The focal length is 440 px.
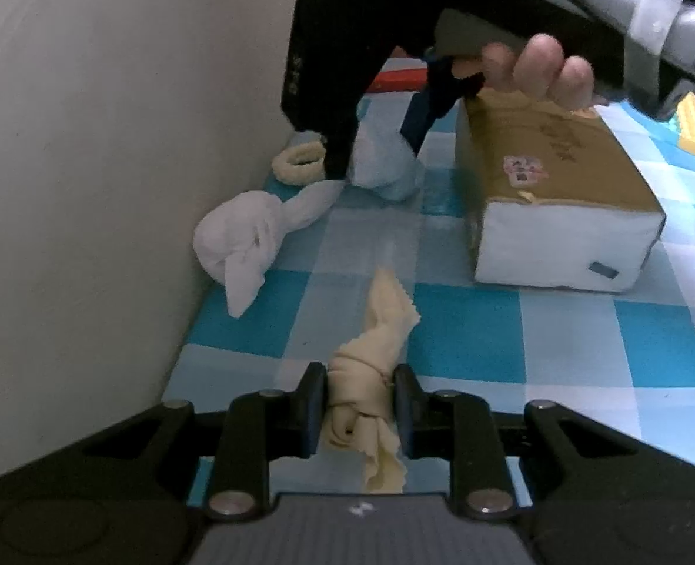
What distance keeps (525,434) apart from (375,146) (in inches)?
7.71

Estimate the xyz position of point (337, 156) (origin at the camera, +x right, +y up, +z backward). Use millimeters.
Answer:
(-6, 68, -231)

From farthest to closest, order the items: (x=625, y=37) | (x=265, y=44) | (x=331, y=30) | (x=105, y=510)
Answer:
1. (x=265, y=44)
2. (x=331, y=30)
3. (x=625, y=37)
4. (x=105, y=510)

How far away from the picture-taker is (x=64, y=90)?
0.361 ft

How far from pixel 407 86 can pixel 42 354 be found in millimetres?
385

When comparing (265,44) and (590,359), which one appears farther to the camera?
(265,44)

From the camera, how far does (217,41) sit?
0.661 feet

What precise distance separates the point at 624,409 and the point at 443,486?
93 millimetres

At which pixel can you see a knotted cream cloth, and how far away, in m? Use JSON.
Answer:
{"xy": [366, 369], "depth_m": 0.145}

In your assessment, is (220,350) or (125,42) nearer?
(125,42)

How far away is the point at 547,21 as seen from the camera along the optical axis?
11.9cm

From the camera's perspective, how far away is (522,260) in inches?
7.95

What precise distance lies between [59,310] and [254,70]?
19.9 cm

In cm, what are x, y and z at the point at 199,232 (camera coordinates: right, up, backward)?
(-7.3, 2.4, -20.7)

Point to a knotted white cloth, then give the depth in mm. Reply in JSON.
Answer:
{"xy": [249, 240], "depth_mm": 212}

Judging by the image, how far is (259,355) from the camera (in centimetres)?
20.1

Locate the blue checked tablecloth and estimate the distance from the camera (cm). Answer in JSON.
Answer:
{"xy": [572, 345], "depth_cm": 19.3}

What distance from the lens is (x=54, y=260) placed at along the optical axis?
0.397 ft

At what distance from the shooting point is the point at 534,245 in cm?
19.5

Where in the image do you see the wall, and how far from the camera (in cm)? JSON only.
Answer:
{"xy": [72, 110], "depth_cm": 11.6}

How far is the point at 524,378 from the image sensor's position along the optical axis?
0.183 m
